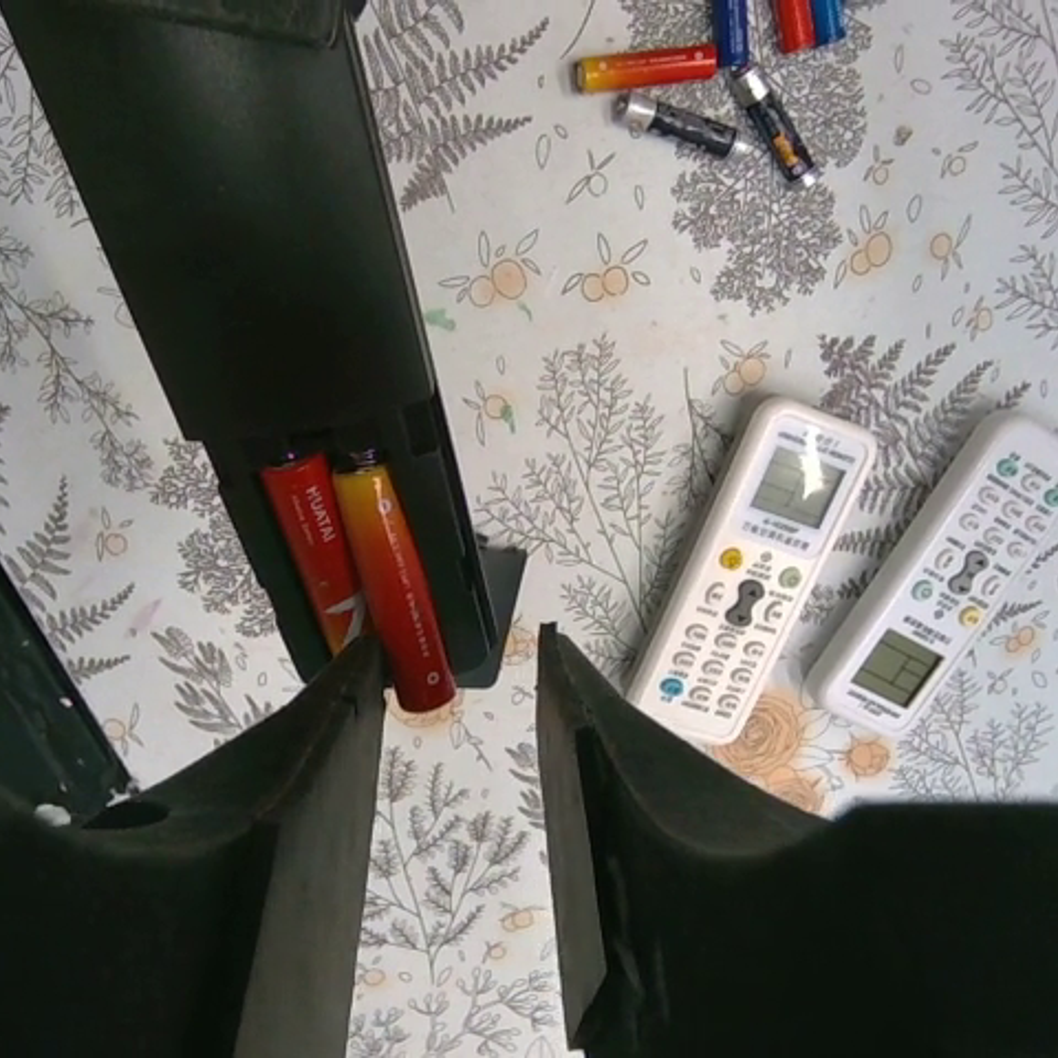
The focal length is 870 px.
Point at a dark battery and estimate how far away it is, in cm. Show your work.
Pixel: (754, 93)
Endpoints: (741, 71), (810, 184)
Size in pixels = sqrt((810 - 741)^2 + (184 - 71)^2) = 132 px
True size: about 4.2 cm
Depth = focal length * true size / size in pixels = 870 * 4.2 / 132 = 27.7 cm
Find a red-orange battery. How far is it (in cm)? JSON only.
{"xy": [375, 527], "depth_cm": 13.1}
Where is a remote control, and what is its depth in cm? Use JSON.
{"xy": [799, 468], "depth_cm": 30.2}
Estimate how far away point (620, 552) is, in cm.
32.6
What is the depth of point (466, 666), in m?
0.15
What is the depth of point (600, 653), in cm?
33.9
